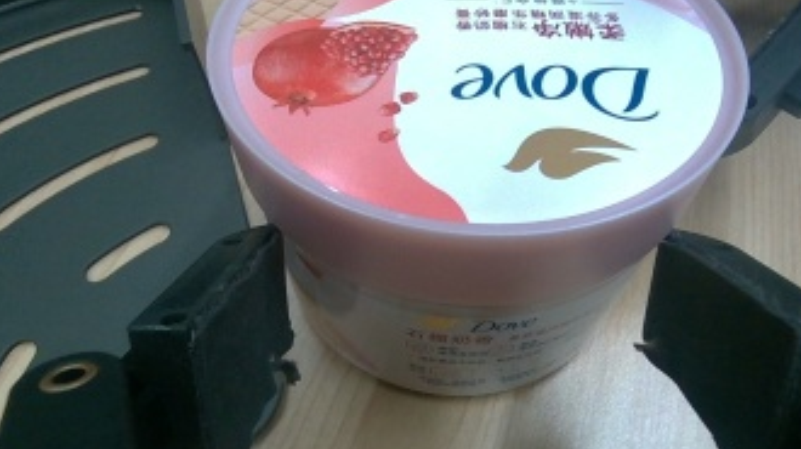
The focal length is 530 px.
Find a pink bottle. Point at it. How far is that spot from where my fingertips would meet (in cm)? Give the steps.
Where the fingertips would meet: at (465, 278), depth ~ 11.4 cm
Pink bottle: at (481, 103), depth ~ 7.7 cm
Forward = object depth - fingertip depth = 7.7 - 11.4 = -3.7 cm
Right of the fingertips ~ -0.1 cm
Down from the fingertips ~ -2.8 cm
Distance = sqrt(forward**2 + right**2 + down**2) = sqrt((-3.7)**2 + (-0.1)**2 + (-2.8)**2) = 4.6 cm
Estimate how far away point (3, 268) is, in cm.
15.1
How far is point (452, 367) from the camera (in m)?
0.10
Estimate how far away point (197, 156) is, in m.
0.17
